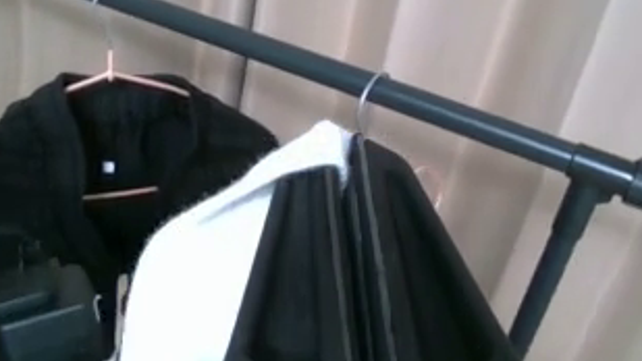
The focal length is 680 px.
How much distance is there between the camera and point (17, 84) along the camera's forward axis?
1.061 meters

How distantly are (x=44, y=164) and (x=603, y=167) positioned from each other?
0.484 m

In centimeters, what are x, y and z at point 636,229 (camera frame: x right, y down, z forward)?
(35.1, 5.4, 76.3)

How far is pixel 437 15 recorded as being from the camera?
2.406ft

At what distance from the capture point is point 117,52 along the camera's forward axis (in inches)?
35.73

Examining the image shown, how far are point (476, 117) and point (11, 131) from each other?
0.419m

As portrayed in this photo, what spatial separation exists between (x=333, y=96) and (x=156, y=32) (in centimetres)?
24.9

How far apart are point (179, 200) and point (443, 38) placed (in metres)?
0.339

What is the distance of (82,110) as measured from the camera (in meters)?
0.657

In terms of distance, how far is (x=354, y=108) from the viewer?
0.834 meters

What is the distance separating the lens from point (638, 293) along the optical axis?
2.541 ft

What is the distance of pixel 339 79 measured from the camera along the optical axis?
20.77 inches

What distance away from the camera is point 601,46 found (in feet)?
2.127

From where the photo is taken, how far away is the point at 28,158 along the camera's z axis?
62.2cm

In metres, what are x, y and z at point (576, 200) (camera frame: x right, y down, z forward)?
(0.178, 0.014, 0.480)

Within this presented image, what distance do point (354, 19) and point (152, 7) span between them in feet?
0.956

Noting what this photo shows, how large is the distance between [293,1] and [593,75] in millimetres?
343

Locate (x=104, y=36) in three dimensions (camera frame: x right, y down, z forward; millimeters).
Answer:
(-308, -205, 944)
